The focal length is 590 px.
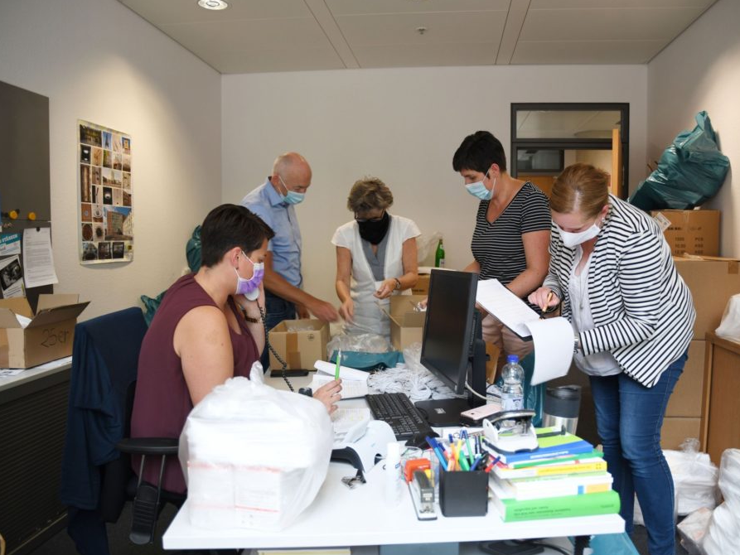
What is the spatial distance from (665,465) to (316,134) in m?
3.83

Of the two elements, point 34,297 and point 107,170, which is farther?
point 107,170

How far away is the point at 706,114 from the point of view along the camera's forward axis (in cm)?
356

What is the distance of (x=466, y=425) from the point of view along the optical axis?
1639mm

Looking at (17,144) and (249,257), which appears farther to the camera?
(17,144)

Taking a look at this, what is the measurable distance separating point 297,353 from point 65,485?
0.96 m

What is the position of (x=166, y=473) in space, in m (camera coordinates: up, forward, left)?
(-0.54, 1.63, 0.56)

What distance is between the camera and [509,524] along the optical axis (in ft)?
3.63

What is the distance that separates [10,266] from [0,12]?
3.70 feet

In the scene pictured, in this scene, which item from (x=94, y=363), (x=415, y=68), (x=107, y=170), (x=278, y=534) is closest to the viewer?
(x=278, y=534)

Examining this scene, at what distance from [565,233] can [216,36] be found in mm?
3206

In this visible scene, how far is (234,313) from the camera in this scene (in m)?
1.93

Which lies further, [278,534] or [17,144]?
[17,144]

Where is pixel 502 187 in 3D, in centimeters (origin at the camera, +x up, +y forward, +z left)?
(39, 252, -57)

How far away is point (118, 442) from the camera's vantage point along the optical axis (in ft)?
5.34

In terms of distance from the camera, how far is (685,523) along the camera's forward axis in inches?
97.5

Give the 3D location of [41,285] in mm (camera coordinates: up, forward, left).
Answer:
(-38, 2866, 1596)

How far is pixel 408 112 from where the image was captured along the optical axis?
16.2ft

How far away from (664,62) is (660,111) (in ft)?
1.16

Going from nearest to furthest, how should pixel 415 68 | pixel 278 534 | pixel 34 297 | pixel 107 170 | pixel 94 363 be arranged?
pixel 278 534 < pixel 94 363 < pixel 34 297 < pixel 107 170 < pixel 415 68

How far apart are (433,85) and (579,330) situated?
11.1ft

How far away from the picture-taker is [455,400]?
74.1 inches

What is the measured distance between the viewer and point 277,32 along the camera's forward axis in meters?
4.01
